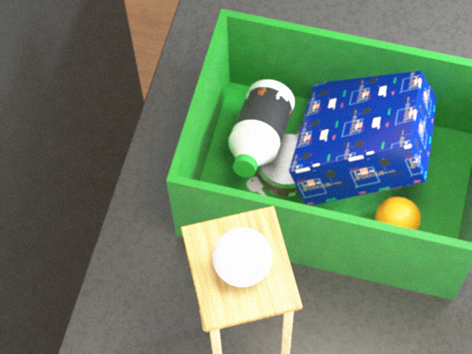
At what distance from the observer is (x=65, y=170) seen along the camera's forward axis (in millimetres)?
1881

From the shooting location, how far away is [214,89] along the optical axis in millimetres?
1410

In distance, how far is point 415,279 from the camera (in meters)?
1.35

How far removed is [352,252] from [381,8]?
1.451 ft

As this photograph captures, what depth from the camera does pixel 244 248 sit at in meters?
1.02

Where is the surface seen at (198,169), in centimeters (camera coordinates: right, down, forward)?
(-5.2, -1.1, 142.3)

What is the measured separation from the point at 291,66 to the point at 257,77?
6.8cm

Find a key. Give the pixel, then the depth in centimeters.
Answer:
[255,186], 145.0 centimeters

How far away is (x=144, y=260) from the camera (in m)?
1.41

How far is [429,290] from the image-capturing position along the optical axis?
1368mm

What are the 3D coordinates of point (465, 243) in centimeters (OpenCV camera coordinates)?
(27.0, 7.7, 123.0)

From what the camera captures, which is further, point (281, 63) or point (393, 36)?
point (393, 36)

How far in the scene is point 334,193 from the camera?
1.32 m

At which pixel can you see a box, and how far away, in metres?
(363, 136), 1.308 metres

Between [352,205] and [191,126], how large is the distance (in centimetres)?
27.2

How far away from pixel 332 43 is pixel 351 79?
81 mm

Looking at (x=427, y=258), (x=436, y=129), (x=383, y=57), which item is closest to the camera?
(x=427, y=258)

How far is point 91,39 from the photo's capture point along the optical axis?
6.110 ft

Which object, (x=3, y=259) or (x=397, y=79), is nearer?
(x=397, y=79)
